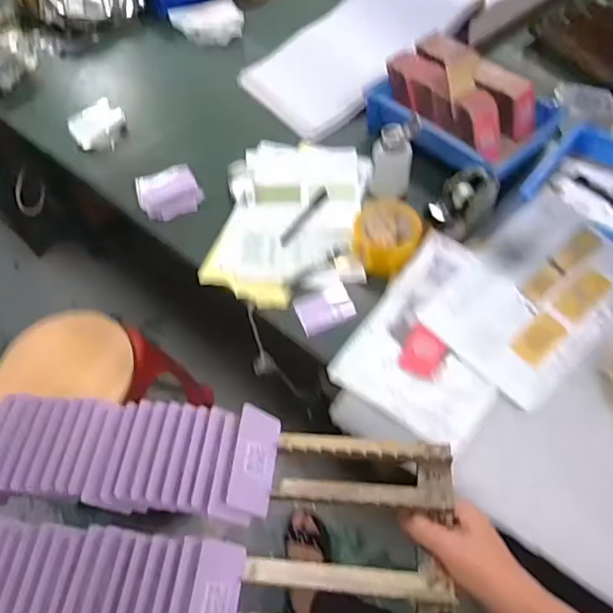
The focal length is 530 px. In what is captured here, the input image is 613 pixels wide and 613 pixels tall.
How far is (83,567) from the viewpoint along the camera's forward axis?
0.412 metres

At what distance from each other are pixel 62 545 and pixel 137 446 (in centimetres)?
9.2

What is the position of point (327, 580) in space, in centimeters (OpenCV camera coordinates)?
(1.8, 23.0, 44.1)

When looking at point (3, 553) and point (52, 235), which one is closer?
point (3, 553)

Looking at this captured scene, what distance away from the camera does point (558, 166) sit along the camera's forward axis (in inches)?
34.89

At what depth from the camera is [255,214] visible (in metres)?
0.920

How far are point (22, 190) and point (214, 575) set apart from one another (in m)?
1.510

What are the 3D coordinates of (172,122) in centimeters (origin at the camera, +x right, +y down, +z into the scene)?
(-28.9, -39.5, 113.0)

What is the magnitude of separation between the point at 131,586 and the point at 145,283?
4.344 feet

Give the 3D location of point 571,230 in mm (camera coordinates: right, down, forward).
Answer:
(389, -112, 772)

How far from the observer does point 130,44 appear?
120.5 centimetres

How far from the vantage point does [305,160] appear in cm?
98.7

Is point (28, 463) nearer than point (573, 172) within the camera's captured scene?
Yes

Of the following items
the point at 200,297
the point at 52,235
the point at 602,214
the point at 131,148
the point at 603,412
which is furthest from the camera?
the point at 52,235

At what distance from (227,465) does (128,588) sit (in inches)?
4.54

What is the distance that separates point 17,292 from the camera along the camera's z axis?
1782 millimetres

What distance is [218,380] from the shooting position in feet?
5.212

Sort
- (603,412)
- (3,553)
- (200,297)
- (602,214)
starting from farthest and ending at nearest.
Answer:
(200,297)
(602,214)
(603,412)
(3,553)

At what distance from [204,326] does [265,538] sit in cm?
60.9

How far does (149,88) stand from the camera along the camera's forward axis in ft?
3.811

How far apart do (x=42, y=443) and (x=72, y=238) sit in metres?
1.364

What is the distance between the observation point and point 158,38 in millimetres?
1208
